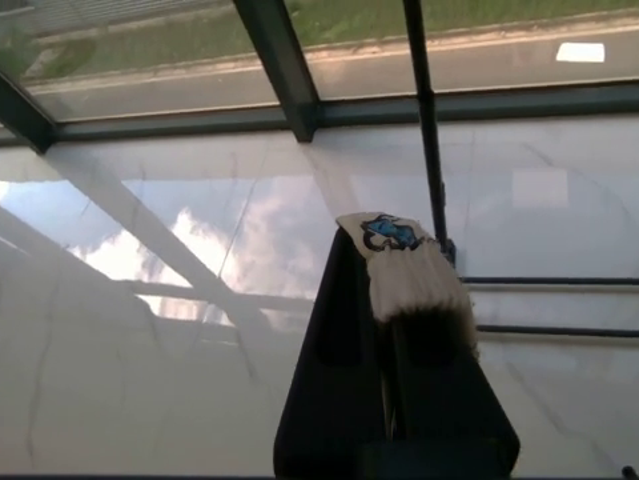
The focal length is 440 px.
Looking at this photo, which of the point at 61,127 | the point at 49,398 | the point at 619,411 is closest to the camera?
the point at 619,411

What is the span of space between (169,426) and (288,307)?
449 millimetres

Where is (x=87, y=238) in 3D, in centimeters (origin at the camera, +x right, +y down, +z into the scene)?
(-83.9, -0.8, 158.3)

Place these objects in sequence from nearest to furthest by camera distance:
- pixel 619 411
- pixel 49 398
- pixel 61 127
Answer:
pixel 619 411
pixel 49 398
pixel 61 127

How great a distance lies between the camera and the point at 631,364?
1.000 meters

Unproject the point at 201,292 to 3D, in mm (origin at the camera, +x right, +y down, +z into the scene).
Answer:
(-364, 162, 1351)

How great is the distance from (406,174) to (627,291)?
2.232 feet

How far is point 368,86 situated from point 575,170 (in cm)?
69.3

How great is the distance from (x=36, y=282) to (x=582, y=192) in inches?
71.12

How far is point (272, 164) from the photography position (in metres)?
1.511

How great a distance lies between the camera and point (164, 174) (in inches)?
63.77

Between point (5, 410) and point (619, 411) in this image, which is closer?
point (619, 411)

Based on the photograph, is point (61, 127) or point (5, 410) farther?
point (61, 127)

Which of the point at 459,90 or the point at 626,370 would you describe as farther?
the point at 459,90

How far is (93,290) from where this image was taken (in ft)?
4.808

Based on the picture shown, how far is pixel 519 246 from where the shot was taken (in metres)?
1.192

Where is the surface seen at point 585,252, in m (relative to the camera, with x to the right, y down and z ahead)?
(0.712, 0.034, 1.140)

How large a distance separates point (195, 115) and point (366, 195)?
2.481 ft

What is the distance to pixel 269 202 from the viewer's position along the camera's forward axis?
1439 mm

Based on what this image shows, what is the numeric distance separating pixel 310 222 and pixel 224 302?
35.9 centimetres

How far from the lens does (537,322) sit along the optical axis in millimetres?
1095

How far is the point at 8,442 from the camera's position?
50.73 inches

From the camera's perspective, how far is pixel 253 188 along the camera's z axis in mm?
1480
